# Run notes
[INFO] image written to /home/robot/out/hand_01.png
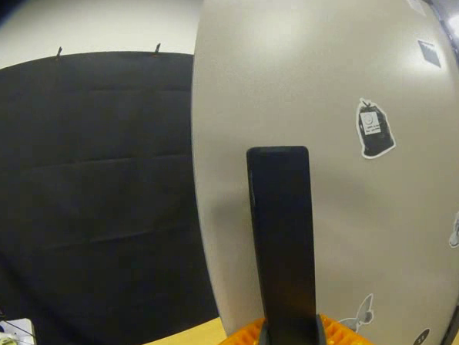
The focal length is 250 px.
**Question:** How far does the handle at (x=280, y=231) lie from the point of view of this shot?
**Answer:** 4.7 inches

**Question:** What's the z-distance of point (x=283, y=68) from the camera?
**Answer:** 5.9 inches

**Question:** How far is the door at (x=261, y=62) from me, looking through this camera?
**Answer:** 5.8 inches

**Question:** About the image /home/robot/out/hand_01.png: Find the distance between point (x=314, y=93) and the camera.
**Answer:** 6.1 inches

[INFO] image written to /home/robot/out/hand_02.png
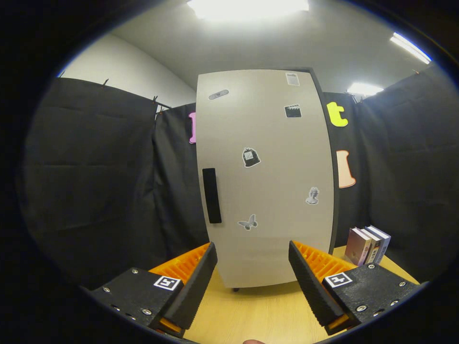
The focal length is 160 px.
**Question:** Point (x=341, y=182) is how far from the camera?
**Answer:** 36.2 inches

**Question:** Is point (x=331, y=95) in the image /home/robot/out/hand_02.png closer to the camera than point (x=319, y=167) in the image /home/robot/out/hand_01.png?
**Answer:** No

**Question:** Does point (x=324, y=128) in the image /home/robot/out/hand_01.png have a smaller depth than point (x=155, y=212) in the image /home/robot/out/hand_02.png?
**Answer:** Yes

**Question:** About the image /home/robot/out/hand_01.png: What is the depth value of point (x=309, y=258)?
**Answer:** 4.7 inches

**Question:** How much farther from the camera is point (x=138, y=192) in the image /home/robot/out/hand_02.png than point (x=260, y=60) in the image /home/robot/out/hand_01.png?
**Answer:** 32.0 inches

